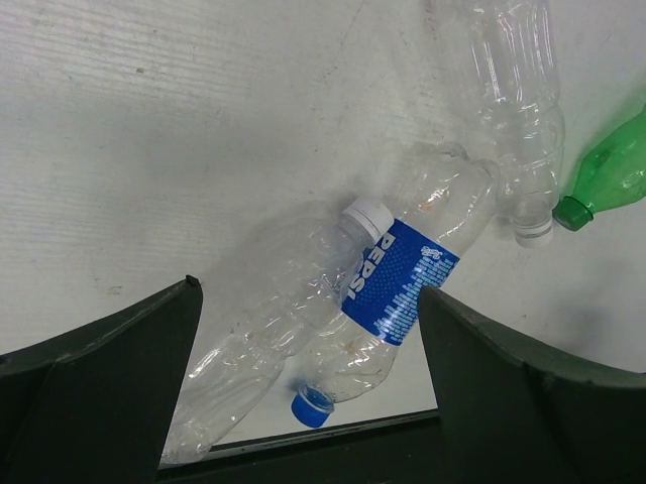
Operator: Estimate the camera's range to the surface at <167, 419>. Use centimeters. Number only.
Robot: 12.0
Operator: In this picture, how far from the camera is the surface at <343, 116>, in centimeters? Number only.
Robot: 26.7
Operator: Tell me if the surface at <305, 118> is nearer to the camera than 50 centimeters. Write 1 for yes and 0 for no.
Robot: 1
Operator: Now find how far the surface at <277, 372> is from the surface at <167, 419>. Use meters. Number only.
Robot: 0.140
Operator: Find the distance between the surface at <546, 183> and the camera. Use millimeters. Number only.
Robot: 304
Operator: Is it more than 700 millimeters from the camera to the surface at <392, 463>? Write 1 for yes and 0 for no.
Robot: 0
